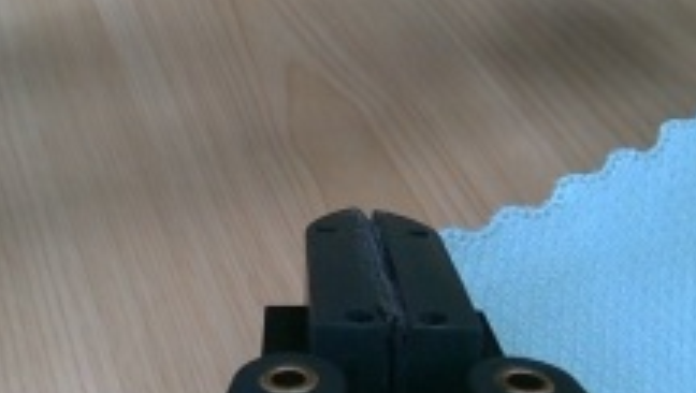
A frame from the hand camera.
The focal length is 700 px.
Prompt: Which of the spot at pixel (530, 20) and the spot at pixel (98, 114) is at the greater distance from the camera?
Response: The spot at pixel (530, 20)

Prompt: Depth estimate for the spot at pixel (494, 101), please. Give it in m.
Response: 0.211 m

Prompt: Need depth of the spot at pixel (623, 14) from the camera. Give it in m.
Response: 0.245 m

